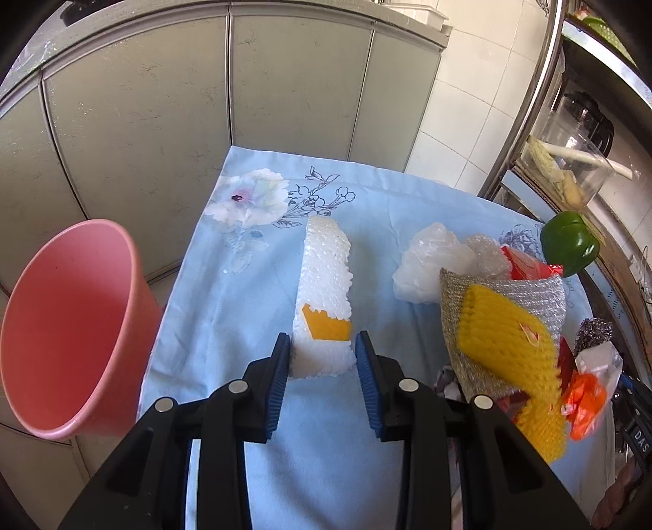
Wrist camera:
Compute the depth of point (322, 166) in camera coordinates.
In camera coordinates, point (322, 166) has a depth of 0.26m.
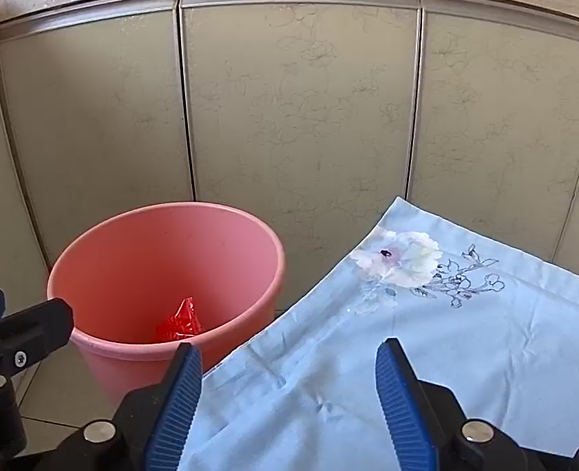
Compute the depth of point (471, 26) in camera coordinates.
In camera coordinates, point (471, 26) has a depth of 0.61m.
